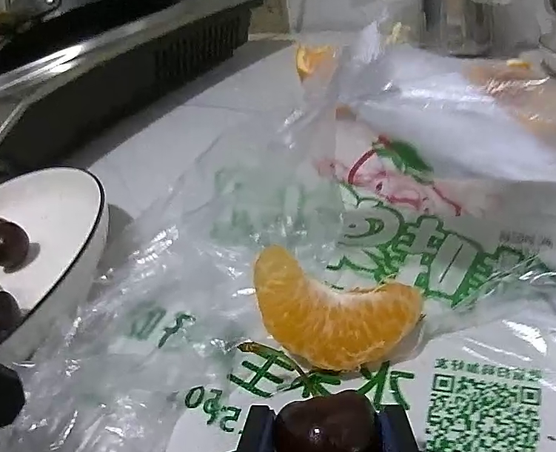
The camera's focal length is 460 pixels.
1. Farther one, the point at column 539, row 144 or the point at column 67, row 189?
The point at column 67, row 189.
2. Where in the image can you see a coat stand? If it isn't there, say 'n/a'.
n/a
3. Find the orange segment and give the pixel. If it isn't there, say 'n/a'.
column 336, row 318
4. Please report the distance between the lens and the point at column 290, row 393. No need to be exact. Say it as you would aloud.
Six inches.
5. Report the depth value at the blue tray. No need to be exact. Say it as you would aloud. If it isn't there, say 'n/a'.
n/a
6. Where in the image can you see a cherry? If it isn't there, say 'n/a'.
column 329, row 451
